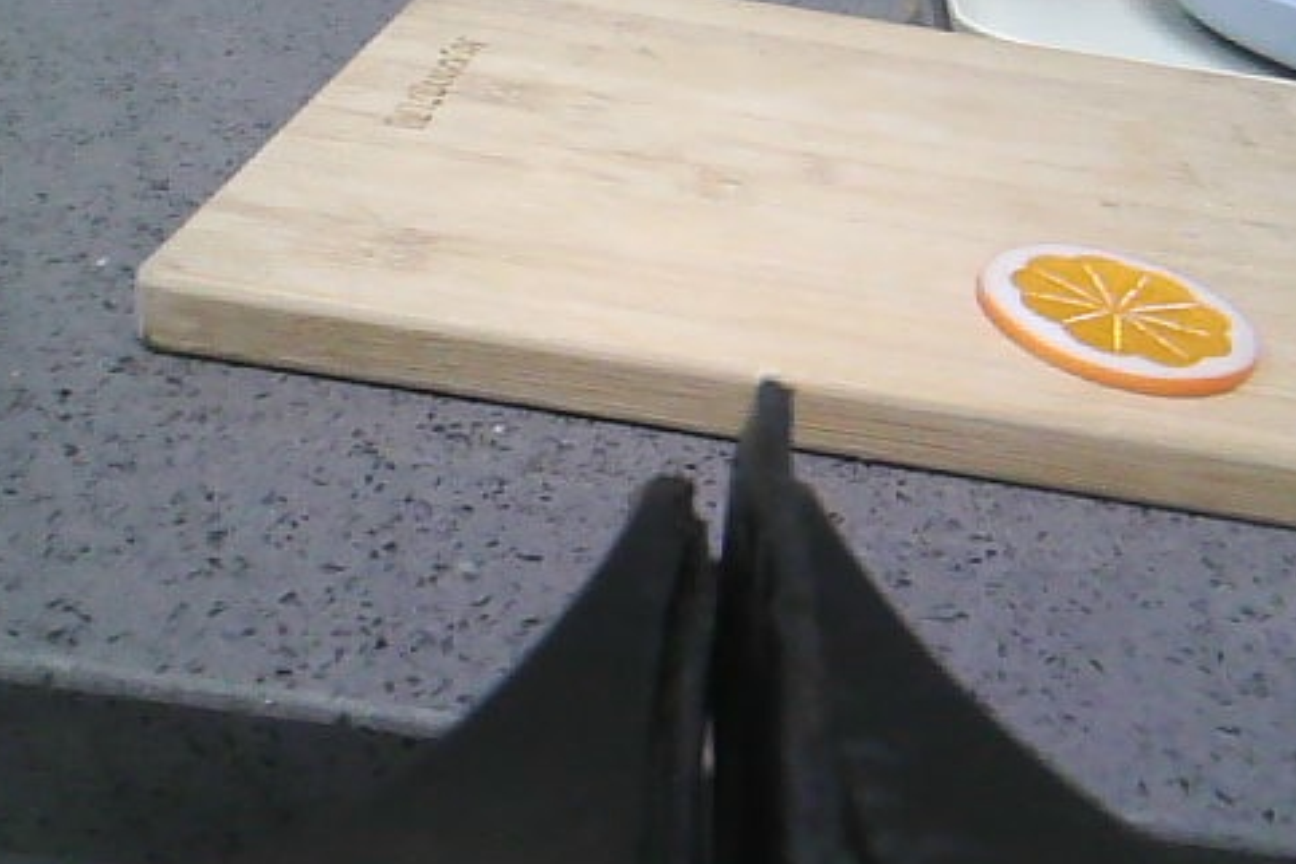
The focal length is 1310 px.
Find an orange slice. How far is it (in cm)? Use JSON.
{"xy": [1117, 320], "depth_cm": 27.6}
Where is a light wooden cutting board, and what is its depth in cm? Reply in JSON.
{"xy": [580, 194], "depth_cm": 30.3}
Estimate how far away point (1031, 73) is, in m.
0.429
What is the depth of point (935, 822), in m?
0.068
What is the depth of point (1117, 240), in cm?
32.2
